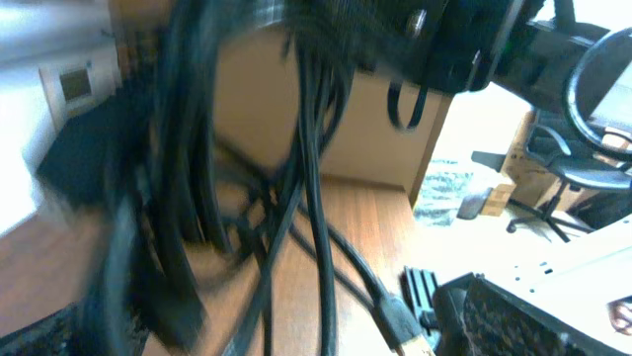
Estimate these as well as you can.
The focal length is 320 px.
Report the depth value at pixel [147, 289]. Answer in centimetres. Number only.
8.7
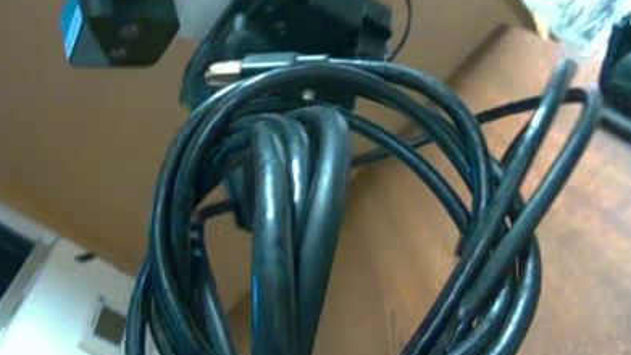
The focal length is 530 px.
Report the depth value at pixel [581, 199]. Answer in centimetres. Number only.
54.9
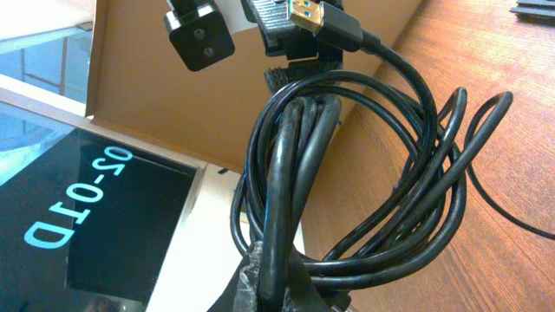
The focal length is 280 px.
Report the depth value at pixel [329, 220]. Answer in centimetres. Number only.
81.5
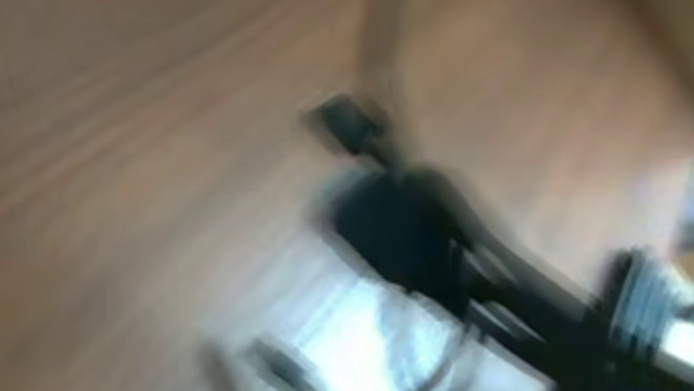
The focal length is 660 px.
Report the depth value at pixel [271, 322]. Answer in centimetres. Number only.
33.5
